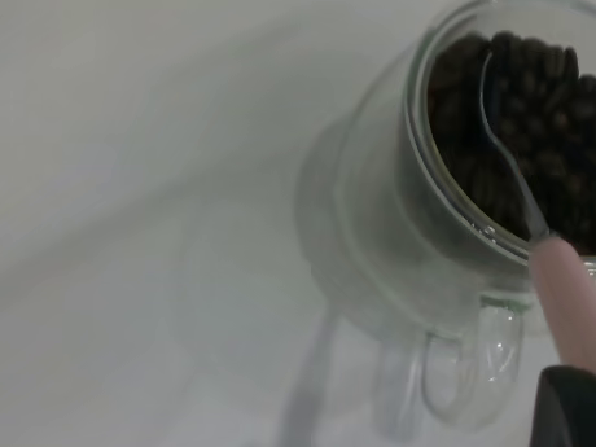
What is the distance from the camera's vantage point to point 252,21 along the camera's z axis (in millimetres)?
299

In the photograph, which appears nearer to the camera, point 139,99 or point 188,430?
point 188,430

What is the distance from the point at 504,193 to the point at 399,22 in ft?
0.417

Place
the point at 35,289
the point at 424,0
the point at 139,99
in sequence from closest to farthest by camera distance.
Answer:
1. the point at 35,289
2. the point at 139,99
3. the point at 424,0

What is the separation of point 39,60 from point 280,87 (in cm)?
8.3

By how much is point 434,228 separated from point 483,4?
0.213 feet

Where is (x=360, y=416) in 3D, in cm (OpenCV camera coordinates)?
(2.0, 6.2, 25.3)

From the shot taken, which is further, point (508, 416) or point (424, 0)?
point (424, 0)

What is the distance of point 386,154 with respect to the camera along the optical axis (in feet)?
0.949

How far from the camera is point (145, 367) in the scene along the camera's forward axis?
24.4 centimetres

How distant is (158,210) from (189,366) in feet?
0.174

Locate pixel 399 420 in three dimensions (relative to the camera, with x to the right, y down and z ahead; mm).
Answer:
(33, 64, 255)

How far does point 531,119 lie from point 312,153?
0.278 feet

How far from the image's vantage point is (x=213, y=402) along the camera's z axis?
9.63 inches

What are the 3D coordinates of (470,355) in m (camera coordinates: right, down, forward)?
(0.059, 0.045, 0.269)

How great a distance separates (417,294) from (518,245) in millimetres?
81

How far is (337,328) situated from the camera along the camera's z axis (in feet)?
0.859

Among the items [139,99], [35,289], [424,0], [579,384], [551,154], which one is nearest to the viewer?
[579,384]

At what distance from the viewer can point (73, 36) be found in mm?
281

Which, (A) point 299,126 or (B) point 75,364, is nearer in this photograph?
(B) point 75,364

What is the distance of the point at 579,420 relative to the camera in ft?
0.303

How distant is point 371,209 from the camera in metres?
0.280

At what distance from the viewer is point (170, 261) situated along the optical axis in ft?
0.848
